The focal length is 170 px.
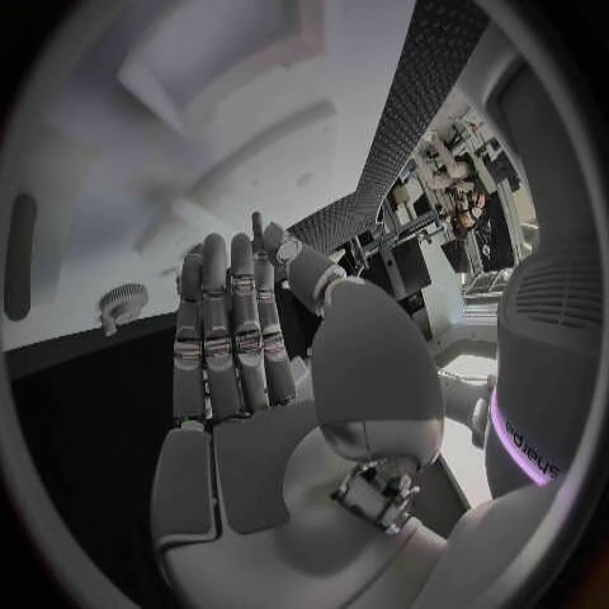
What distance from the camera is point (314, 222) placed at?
29.7 cm

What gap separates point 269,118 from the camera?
7.6cm

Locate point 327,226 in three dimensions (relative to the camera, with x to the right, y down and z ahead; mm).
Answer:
(61, -135, 356)

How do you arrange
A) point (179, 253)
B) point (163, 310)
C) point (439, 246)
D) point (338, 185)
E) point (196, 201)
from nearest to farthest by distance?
1. point (196, 201)
2. point (179, 253)
3. point (338, 185)
4. point (163, 310)
5. point (439, 246)

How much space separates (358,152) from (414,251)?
1.21 metres

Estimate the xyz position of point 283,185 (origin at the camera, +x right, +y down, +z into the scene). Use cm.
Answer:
(-1.6, -9.0, 14.8)

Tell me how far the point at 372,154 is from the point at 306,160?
0.10 meters

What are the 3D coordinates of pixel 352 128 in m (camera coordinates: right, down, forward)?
(0.043, -0.115, 0.109)

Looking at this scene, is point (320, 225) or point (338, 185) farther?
point (320, 225)

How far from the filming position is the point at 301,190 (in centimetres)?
17.3

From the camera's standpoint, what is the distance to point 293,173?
5.39 inches

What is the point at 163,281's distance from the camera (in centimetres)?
17.3

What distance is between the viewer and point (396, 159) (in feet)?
0.63

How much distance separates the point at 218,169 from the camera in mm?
94

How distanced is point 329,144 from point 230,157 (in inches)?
3.17

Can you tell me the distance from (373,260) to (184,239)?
4.241 feet

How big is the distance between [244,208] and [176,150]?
0.09 meters

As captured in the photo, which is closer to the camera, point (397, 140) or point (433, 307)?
point (397, 140)

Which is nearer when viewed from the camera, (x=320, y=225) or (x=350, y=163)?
(x=350, y=163)

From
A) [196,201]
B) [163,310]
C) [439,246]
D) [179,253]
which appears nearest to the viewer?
[196,201]

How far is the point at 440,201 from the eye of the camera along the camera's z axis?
1805mm

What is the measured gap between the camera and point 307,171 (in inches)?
5.68

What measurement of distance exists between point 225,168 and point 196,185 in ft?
0.07
